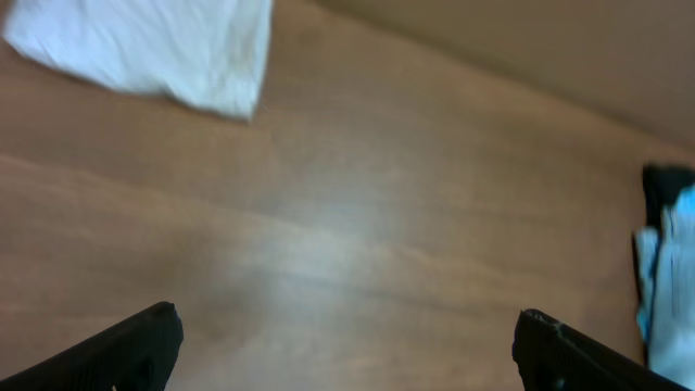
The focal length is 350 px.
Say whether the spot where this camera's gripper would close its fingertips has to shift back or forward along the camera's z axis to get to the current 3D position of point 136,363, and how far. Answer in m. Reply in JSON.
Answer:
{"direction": "back", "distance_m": 0.019}

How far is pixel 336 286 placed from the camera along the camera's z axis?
20.01 inches

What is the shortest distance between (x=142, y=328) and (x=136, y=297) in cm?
42.5

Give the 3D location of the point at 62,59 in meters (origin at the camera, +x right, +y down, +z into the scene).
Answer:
(-0.368, -0.176, 0.448)

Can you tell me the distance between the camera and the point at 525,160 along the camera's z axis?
0.659 metres

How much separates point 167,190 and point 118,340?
0.443 m

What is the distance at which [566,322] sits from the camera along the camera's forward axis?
0.616 meters

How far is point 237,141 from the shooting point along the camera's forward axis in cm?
50.7

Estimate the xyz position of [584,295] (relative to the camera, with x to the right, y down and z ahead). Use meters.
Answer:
(0.432, 0.183, 0.640)

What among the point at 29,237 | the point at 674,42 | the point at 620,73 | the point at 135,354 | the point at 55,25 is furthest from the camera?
the point at 620,73

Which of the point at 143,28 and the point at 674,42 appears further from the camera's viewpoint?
the point at 674,42

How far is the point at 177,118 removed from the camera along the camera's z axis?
489 millimetres

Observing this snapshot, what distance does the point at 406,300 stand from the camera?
0.536m

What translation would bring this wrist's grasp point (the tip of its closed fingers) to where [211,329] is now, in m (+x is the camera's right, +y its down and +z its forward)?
(-0.175, 0.137, 0.353)

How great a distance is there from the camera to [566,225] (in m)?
0.658

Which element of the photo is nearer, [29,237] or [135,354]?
[135,354]

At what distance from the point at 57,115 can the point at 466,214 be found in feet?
1.992

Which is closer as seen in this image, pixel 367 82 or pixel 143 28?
pixel 143 28

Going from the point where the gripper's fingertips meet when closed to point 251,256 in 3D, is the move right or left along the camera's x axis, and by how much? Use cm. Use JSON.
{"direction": "left", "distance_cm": 13.3}

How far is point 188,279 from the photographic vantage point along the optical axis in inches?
17.81

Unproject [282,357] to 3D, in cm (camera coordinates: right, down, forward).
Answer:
(-8.8, 21.5, 46.7)

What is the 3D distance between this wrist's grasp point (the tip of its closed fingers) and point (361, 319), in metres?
0.439

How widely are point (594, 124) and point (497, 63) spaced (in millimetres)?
270

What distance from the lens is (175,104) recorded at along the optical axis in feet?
1.614

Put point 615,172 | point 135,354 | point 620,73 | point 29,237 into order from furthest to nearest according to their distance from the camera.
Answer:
1. point 615,172
2. point 620,73
3. point 29,237
4. point 135,354

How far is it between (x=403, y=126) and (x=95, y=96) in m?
0.449

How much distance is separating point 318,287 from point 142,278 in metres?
0.225
